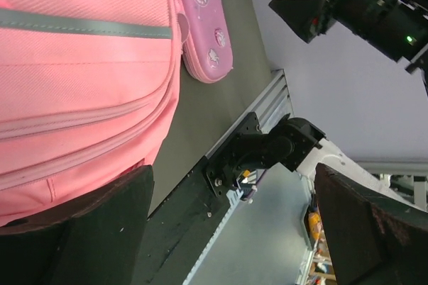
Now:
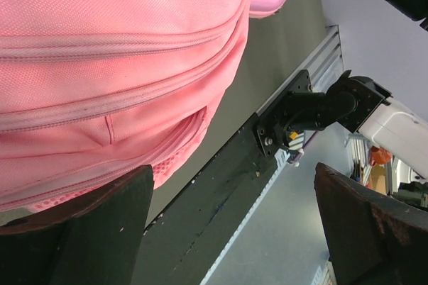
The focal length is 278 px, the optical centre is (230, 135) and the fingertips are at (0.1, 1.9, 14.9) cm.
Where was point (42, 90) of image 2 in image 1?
out of view
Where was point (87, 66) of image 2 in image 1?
[24, 142]
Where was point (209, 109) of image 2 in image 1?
[147, 160]
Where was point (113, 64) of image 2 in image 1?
[49, 138]
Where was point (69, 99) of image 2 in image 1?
[7, 170]
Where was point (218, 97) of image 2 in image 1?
[156, 148]
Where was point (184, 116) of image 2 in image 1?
[123, 169]
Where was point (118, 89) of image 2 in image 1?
[55, 156]
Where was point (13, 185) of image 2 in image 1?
out of view
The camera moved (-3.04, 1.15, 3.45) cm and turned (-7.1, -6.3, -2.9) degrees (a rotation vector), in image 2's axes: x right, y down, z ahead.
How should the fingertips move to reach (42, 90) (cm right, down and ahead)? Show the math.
In image 1: out of view, so can't triangulate
Depth by eye ≈ 12.2 cm
Right of the camera ≈ -8.4 cm
Down from the camera ≈ -2.0 cm
From the fingertips = (right, down, depth) - fingertips = (-8.4, -2.0, 12.2) - (0.1, 1.9, 14.9) = (-8.5, -3.9, -2.7) cm
Would the fingertips close on that exact spot? no
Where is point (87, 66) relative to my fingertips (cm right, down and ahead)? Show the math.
In image 1: (24, 142)
Lens distortion: small
Corrected for the turn = (24, 142) rotated by (7.1, 6.3, 2.9) degrees = (68, 99)
Disparity in y = 99 - 66 = 33 px
Pixels from centre = 99 - 135 = -36 px
Depth = (focal length · move down - pixels from centre · move ahead) / disparity = (278 · 1.15 - (-36) · 3.45) / 33 = (319.7 - (-124.2)) / 33 = 443.9 / 33 = 13.5 cm
Right of the camera = (x - centre x) · depth / focal length = (87 - 230) · 13.5 / 278 = -6.9 cm
Down from the camera = (y - centre y) · depth / focal length = (66 - 135) · 13.5 / 278 = -3.4 cm
From the fingertips = (right, down, depth) - fingertips = (-6.9, -3.4, 13.5) - (0.1, 1.9, 14.9) = (-7.0, -5.3, -1.4) cm
Would the fingertips close on that exact spot? no
